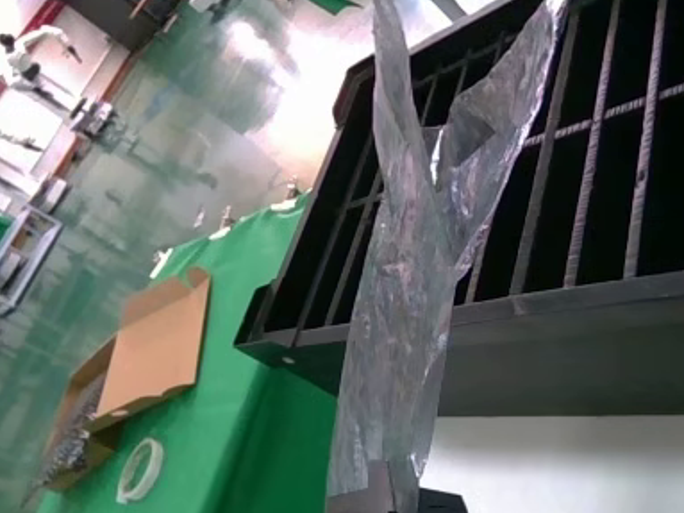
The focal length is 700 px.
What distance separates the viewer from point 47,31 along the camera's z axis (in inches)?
281.57

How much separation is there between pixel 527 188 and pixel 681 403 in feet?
0.578

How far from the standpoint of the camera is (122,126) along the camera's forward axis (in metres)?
7.018

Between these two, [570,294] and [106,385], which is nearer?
[570,294]

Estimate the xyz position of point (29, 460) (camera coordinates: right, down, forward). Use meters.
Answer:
(-1.779, 1.158, 4.074)

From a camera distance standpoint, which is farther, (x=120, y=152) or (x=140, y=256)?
(x=120, y=152)

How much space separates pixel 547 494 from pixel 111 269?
15.331 ft

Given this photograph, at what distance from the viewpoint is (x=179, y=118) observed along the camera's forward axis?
18.318ft

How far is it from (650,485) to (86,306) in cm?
478.3

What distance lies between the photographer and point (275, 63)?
14.526 ft

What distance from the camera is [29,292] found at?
6.327 m

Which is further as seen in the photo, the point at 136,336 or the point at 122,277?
the point at 122,277

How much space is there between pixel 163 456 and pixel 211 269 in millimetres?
354

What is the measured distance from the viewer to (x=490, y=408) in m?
0.545

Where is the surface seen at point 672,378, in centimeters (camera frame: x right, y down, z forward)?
(19.1, 7.0, 40.0)

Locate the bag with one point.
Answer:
(415, 249)

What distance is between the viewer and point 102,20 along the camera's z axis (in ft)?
24.816

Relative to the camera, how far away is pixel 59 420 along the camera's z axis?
128.2 centimetres
